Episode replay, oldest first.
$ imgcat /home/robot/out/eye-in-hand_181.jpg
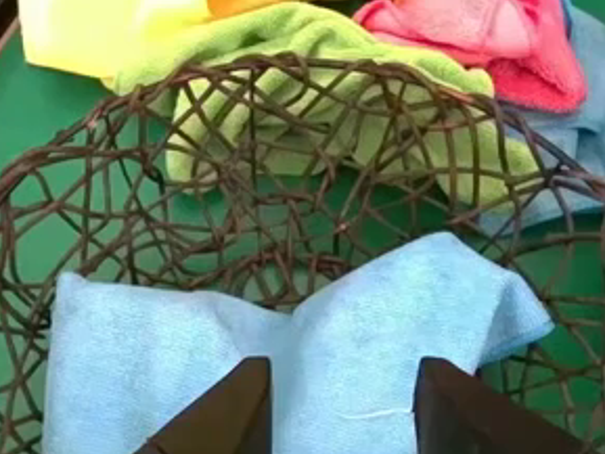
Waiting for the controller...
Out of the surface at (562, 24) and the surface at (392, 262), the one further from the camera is the surface at (562, 24).
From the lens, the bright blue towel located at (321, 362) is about 31 cm away.
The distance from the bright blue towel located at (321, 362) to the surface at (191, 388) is 6 cm.
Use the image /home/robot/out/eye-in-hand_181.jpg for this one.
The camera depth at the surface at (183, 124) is 35 cm.
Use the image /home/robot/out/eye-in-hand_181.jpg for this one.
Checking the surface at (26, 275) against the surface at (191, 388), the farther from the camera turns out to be the surface at (26, 275).
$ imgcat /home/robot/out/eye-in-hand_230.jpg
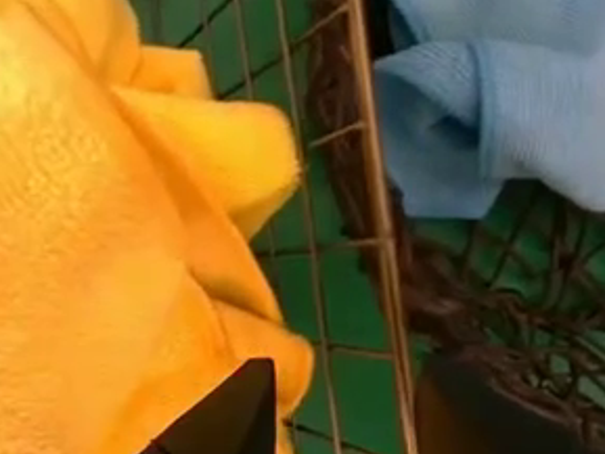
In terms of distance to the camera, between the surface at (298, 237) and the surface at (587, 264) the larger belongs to the surface at (587, 264).
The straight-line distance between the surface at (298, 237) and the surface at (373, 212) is 12 cm.
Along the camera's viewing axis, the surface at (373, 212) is 16 cm out.
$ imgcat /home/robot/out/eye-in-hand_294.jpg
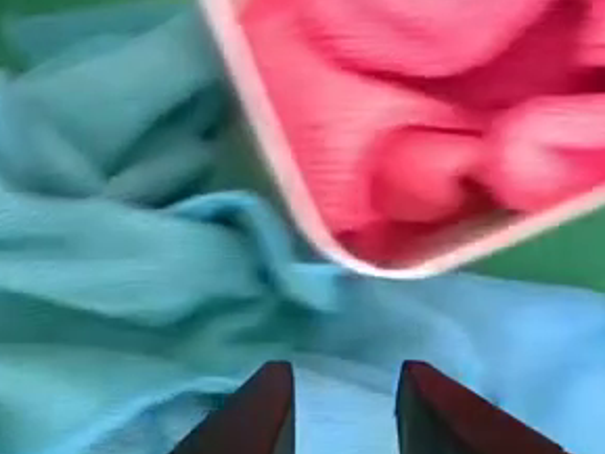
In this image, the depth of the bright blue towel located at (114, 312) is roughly 19 cm.
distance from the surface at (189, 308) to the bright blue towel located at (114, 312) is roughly 2 cm
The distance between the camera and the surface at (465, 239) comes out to 18 cm.
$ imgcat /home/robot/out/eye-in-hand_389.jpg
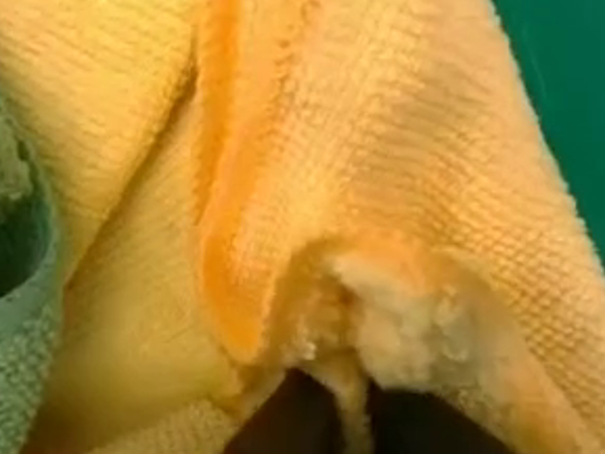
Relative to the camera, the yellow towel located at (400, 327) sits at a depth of 9 cm.
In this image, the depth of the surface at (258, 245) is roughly 9 cm.
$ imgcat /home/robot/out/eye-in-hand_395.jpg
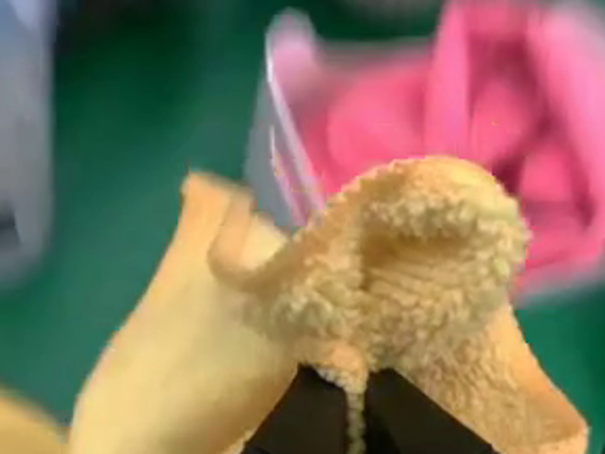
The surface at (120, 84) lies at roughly 34 cm from the camera.
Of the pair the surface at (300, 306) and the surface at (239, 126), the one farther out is the surface at (239, 126).
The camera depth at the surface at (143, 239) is 31 cm.
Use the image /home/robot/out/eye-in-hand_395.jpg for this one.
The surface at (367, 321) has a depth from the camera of 10 cm.
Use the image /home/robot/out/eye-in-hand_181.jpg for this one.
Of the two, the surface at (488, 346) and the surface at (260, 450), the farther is the surface at (488, 346).
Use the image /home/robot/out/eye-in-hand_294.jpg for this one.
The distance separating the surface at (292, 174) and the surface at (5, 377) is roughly 9 cm.
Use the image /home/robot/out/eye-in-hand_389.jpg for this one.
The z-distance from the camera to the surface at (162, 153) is 10 cm.
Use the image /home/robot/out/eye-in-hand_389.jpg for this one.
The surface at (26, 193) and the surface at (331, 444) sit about 5 cm from each other.
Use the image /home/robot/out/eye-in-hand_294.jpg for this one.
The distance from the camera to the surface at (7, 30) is 25 cm.
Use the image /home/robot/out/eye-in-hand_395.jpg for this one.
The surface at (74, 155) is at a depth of 32 cm.
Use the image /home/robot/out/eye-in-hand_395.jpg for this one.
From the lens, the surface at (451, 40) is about 32 cm away.
